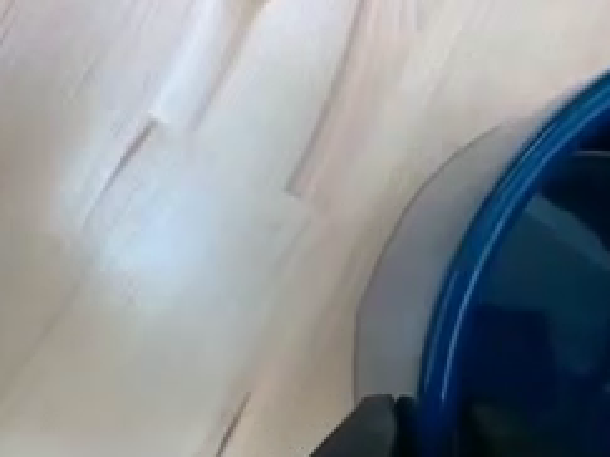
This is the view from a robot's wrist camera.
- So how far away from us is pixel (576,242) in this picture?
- about 0.159m
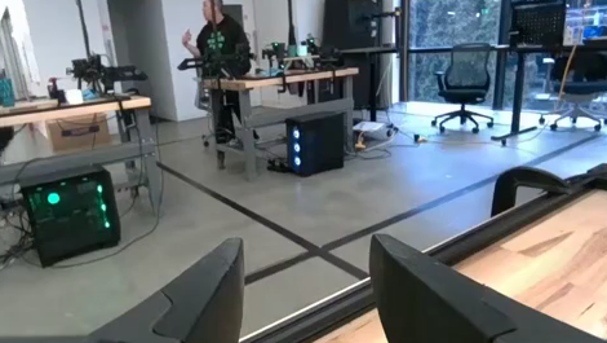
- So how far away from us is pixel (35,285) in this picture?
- about 1.973m
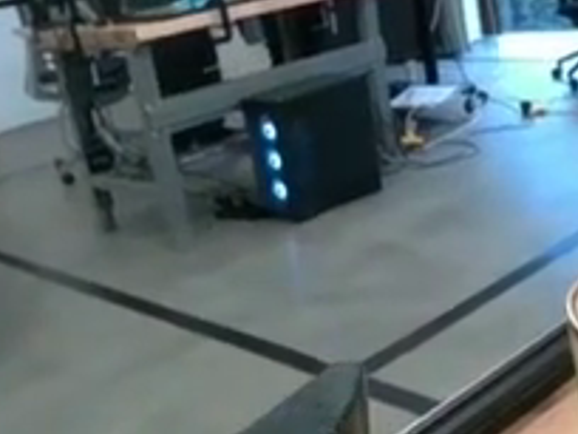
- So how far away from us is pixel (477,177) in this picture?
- about 3.599m
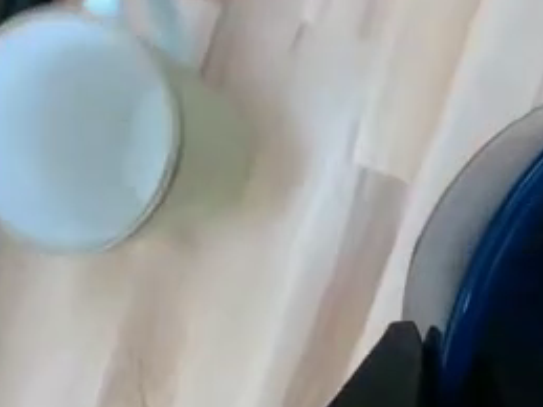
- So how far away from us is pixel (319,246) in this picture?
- about 0.365m
